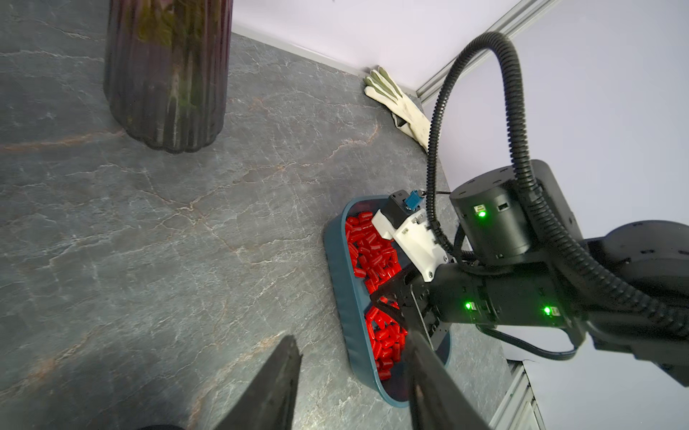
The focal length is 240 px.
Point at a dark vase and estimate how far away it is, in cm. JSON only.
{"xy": [168, 38], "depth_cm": 17.5}
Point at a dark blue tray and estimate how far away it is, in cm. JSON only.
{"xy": [352, 299], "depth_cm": 28.7}
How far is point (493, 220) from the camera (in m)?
0.168
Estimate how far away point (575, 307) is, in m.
0.156
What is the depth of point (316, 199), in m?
0.366
